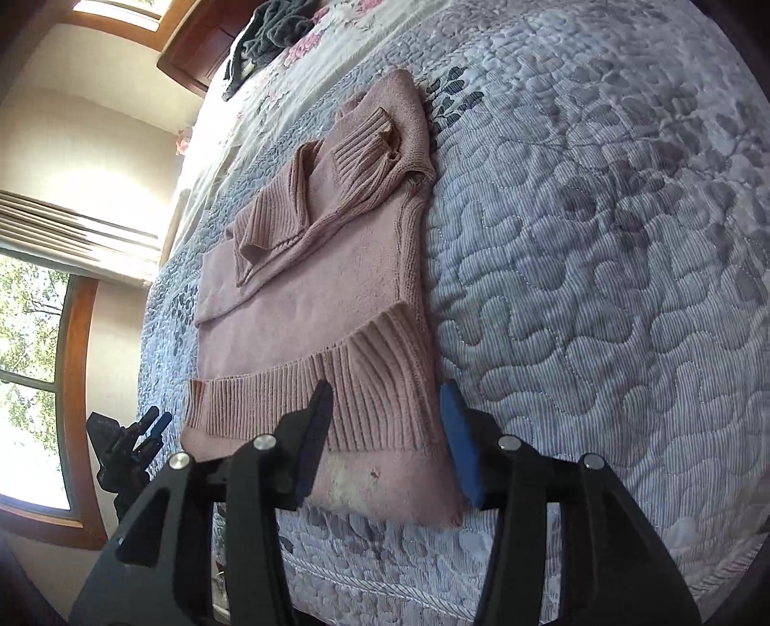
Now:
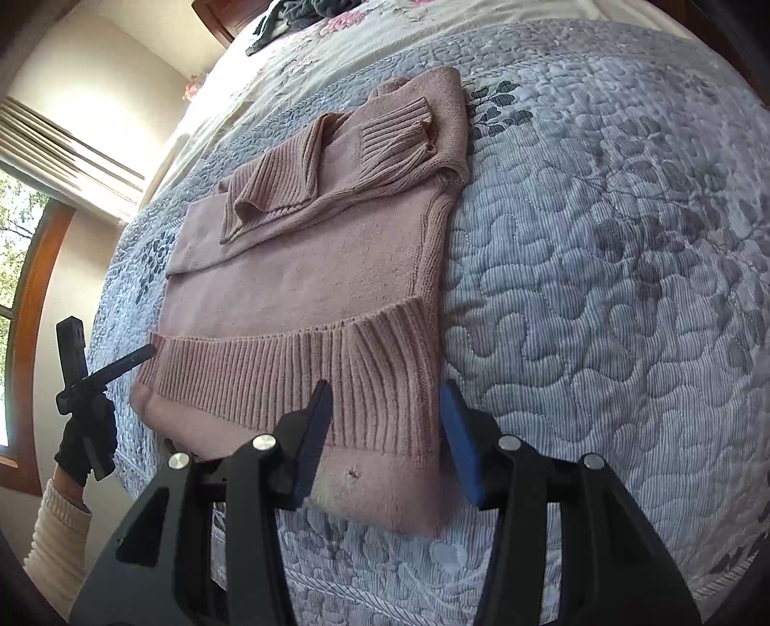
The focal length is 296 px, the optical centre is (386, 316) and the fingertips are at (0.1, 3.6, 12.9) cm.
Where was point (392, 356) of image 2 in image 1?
[387, 360]
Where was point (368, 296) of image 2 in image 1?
[364, 309]
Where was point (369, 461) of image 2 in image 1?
[385, 460]
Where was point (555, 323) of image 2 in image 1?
[536, 298]
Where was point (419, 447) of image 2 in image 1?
[422, 440]
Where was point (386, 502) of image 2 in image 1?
[404, 497]
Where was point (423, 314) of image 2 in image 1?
[407, 316]
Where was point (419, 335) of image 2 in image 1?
[405, 336]
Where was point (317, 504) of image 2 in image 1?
[350, 508]
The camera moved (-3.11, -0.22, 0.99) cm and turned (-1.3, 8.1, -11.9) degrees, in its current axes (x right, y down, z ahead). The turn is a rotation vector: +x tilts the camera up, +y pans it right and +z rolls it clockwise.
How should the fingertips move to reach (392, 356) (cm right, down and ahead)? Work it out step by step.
Match in image 1: (387, 360)
Lens distortion: small
With the camera's turn undone = (387, 360) rotated by (1.3, -8.1, 11.9) degrees = (337, 349)
Shift in x = 337 - 392 = -55 px
Pixels from centre = 337 - 386 = -49 px
Depth = (focal length × move right - pixels from centre × move ahead) / shift = (296 × (-3.11) - (-49) × 0.99) / (-55) = (-920.56 - (-48.51)) / (-55) = -872.05 / (-55) = 15.9 cm
Right of the camera = (x - centre x) × depth / focal length = (392 - 386) × 15.9 / 296 = 0.3 cm
Down from the camera = (y - centre y) × depth / focal length = (356 - 316) × 15.9 / 296 = 2.1 cm
From the fingertips = (right, down, depth) - fingertips = (0.3, 2.1, 15.9) - (0.1, 3.6, 12.9) = (0.2, -1.5, 3.0) cm
Is that point where the fingertips would close? no
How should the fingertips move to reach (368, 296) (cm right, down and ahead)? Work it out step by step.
Match in image 1: (364, 309)
Lens distortion: small
With the camera's turn undone = (364, 309) rotated by (1.3, -8.1, 11.9) degrees = (324, 293)
Shift in x = 324 - 368 = -44 px
Pixels from centre = 324 - 386 = -62 px
Depth = (focal length × move right - pixels from centre × move ahead) / shift = (296 × (-3.11) - (-62) × 0.99) / (-44) = (-920.56 - (-61.38)) / (-44) = -859.18 / (-44) = 19.5 cm
Right of the camera = (x - centre x) × depth / focal length = (368 - 386) × 19.5 / 296 = -1.2 cm
Down from the camera = (y - centre y) × depth / focal length = (296 - 316) × 19.5 / 296 = -1.3 cm
From the fingertips = (right, down, depth) - fingertips = (-1.2, -1.3, 19.5) - (0.1, 3.6, 12.9) = (-1.3, -4.9, 6.6) cm
Is that point where the fingertips would close? no
